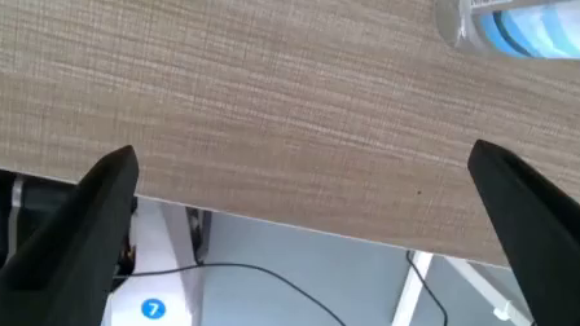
- Report the depth value at the bottle at 579,0. A rough figure will do. Write numbers in words.
- Fifteen centimetres.
- Tell me whether the surface at 381,290 is closer to the camera than the surface at 449,223.
- No.
- Estimate the camera's range to the surface at 570,264. A rough figure will do. Write numbers in words.
- Nine centimetres.
- Based on this photo, what's the distance between the surface at 395,153 and the bottle at 579,0? A rough figure will do. Write numbers in words.
- Fourteen centimetres.
- For this image, determine the depth of the surface at 526,259. A rough figure will do. Write numbers in words.
- Ten centimetres.
- With the surface at 3,304 as zero, what's the depth of the surface at 395,153? A rough figure will do. Write numbers in words.
- Twenty-one centimetres.
- Distance, the surface at 526,259 to the surface at 449,223? A rough figure will do. Write numbers in words.
- Twenty centimetres.
- How far from the camera would you say the surface at 31,299 is? A rough figure will do. Write numbers in words.
- Seven centimetres.
